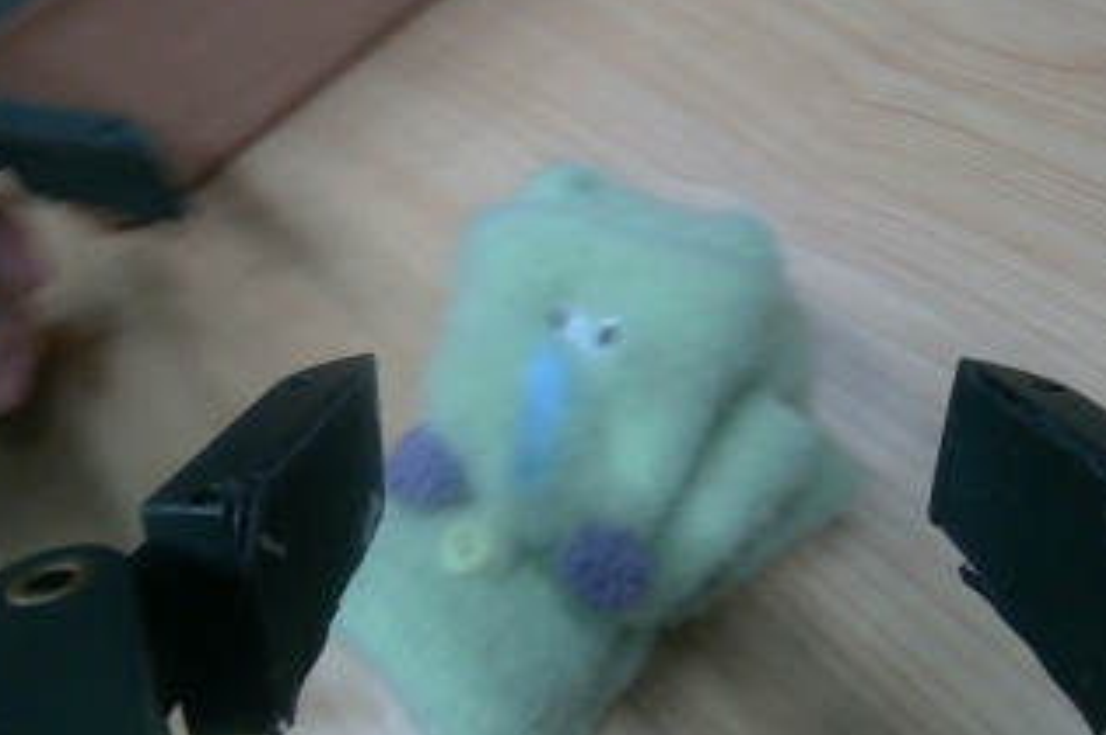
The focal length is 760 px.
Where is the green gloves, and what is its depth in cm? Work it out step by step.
Position in the image: (596, 439)
Edges: (347, 634), (782, 259)
Apparent size = sqrt((782 - 347)^2 + (634 - 259)^2) = 574 px
Actual size: about 10.7 cm
Distance from the camera = focal length * actual size / apparent size = 760 * 10.7 / 574 = 14.2 cm
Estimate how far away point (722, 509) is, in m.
0.135
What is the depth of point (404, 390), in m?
0.202
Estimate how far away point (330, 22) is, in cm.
25.1
